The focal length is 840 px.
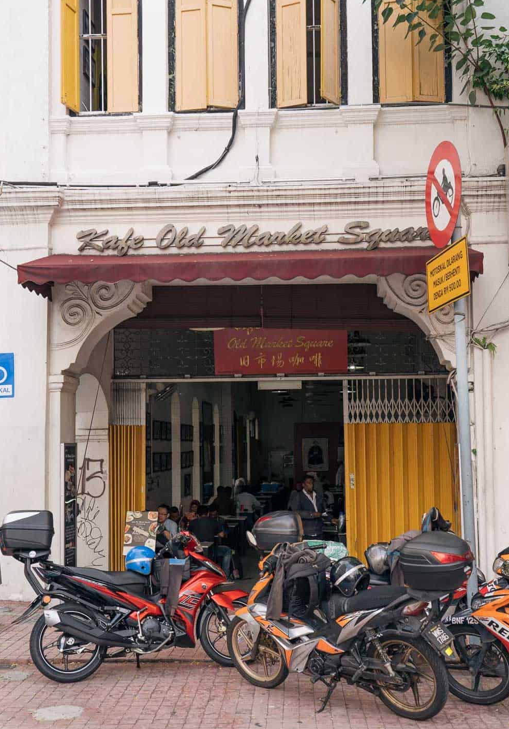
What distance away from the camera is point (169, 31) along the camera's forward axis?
996 centimetres

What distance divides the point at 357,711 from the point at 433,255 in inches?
179

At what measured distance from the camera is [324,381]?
51.6 feet

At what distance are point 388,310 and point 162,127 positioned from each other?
364 centimetres

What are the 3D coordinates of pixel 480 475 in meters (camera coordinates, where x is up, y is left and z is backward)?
(-1.22, -2.49, -9.24)

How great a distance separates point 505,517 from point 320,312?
3437 millimetres

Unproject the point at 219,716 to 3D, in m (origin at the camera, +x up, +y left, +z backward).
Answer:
(-2.50, 0.25, -5.98)

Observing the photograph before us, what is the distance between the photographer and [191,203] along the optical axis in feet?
31.4

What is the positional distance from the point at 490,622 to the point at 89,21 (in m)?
8.48

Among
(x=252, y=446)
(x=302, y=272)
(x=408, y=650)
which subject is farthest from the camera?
(x=252, y=446)

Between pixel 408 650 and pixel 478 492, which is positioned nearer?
pixel 408 650

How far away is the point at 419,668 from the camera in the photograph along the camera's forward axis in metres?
5.66

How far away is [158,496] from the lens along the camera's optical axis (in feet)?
41.6

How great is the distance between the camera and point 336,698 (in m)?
6.41

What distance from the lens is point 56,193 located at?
9537 mm

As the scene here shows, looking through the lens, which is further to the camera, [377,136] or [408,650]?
[377,136]

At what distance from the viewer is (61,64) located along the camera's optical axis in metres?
9.84

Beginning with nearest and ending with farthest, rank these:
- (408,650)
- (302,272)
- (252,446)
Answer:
1. (408,650)
2. (302,272)
3. (252,446)

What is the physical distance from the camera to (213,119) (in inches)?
384

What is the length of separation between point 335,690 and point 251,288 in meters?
5.65

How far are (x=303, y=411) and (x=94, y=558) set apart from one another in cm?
1054

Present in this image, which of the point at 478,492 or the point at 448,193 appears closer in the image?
the point at 448,193

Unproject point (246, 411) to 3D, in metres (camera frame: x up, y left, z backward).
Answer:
(-1.15, 0.18, -20.31)
